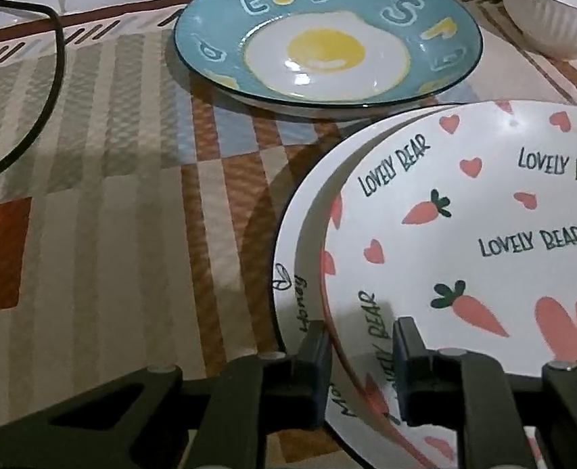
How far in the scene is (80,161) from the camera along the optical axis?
0.274 meters

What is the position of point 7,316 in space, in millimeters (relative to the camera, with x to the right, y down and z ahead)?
(-135, 39, 212)

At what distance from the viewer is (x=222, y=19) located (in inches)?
13.21

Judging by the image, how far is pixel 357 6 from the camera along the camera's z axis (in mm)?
361

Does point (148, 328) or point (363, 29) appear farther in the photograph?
point (363, 29)

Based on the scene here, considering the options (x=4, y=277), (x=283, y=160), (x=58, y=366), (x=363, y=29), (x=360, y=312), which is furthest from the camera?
(x=363, y=29)

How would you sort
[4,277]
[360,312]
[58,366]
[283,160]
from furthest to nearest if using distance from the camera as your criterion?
[283,160], [4,277], [58,366], [360,312]

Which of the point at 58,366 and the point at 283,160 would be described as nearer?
the point at 58,366

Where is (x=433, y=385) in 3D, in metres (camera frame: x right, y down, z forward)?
(0.030, 0.032, 0.101)

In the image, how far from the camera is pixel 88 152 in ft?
0.913

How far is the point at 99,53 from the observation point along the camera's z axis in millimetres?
345

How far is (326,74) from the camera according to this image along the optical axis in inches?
12.09

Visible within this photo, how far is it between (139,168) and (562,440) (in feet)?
0.802

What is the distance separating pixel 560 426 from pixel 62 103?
0.330m

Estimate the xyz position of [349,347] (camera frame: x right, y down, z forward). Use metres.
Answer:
(0.018, 0.035, 0.153)

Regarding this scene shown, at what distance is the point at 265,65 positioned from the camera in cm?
31.5

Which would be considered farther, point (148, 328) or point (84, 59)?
point (84, 59)

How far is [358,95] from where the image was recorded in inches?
11.54

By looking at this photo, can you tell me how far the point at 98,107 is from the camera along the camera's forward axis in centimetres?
30.4

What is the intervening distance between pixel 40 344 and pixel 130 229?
7.3cm

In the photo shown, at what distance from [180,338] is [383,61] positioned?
0.220m

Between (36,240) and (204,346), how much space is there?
112 millimetres

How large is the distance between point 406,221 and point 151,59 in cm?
23.1
